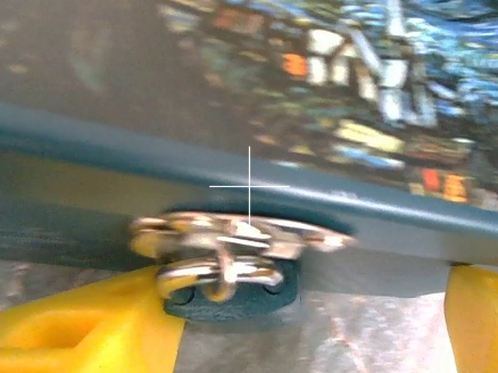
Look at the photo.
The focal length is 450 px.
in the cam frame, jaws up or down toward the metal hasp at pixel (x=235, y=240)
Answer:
up
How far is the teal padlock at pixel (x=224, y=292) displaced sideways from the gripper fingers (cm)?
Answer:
left by 1.5
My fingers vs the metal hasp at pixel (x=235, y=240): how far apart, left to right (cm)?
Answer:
left by 1.2
